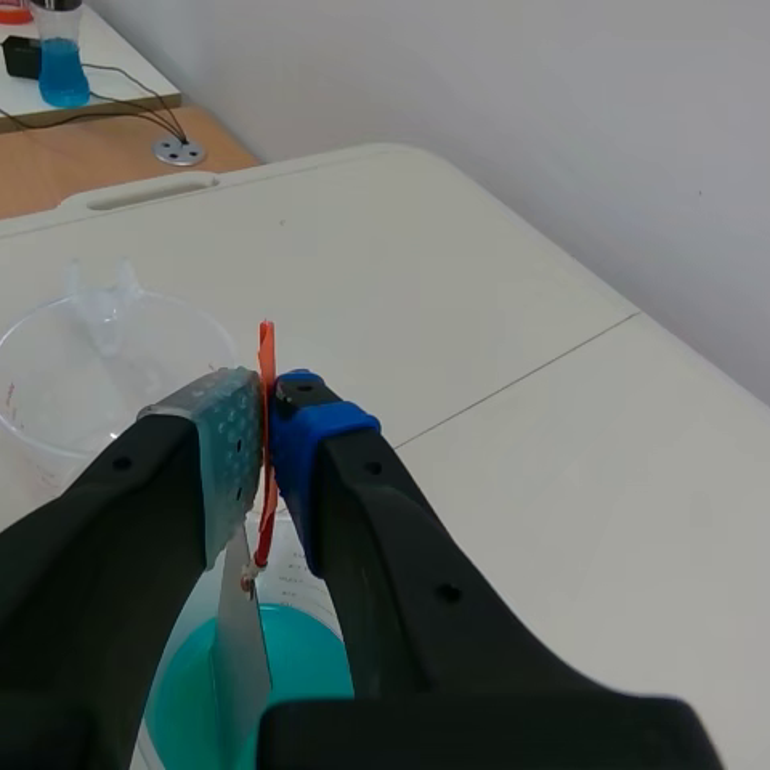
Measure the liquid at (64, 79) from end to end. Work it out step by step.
Physical size ≈ 9.0 cm
Edges: (64, 39), (64, 106)
Apparent size = 106 - 39 = 67 px
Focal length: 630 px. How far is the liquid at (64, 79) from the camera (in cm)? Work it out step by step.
Depth = focal length · physical size / apparent size = 630 · 9.0 / 67 = 84.6 cm
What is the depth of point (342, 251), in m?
0.47
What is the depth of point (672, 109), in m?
0.49
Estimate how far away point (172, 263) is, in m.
0.42
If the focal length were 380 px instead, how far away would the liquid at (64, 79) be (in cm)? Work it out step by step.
Depth = focal length · physical size / apparent size = 380 · 9.0 / 67 = 51.0 cm
